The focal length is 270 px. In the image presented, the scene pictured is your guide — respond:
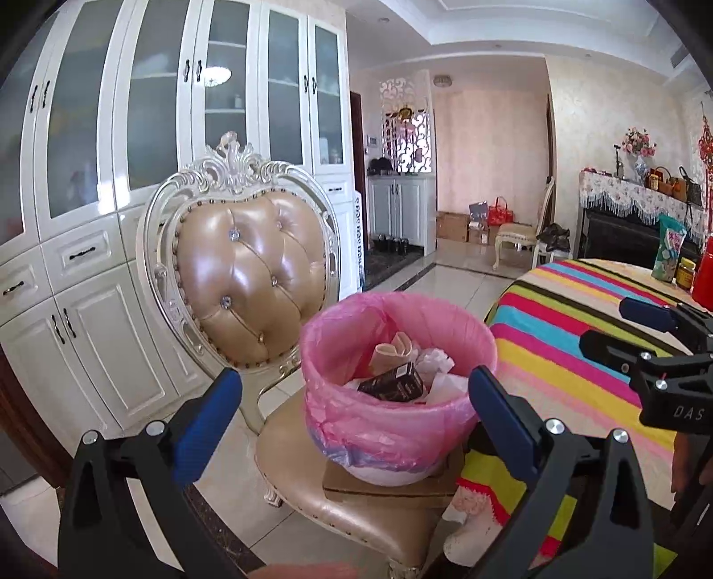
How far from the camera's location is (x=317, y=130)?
4.849 feet

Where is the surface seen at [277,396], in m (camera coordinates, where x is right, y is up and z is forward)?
(-0.390, -0.516, 1.260)

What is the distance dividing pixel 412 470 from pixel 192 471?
0.852 ft

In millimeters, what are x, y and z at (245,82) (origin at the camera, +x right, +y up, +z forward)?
(-549, 1047, 983)

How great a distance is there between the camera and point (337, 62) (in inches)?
55.17

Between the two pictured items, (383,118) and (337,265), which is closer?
(337,265)

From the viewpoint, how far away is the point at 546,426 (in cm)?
6.2

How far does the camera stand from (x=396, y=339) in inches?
16.72

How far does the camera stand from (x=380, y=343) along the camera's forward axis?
432 millimetres

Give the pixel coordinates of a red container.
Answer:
(704, 276)

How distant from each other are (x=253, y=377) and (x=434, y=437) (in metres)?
0.446

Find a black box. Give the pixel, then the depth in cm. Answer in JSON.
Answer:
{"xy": [395, 383], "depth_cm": 34.2}

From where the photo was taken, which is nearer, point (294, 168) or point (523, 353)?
point (523, 353)

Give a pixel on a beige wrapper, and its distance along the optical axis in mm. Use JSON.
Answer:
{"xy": [390, 352], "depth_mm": 400}

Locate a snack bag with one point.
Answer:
(669,250)

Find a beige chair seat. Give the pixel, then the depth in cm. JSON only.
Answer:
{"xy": [312, 481], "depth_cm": 42.4}

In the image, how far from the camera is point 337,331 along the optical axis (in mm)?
384

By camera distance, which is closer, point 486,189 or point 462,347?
point 462,347

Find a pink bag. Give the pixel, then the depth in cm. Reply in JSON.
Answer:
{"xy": [392, 423], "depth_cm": 22.7}

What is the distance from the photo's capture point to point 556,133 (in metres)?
1.783

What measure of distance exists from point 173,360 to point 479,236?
12.710 ft

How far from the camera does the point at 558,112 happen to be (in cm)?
167.1

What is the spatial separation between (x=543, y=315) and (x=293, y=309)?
1.785ft
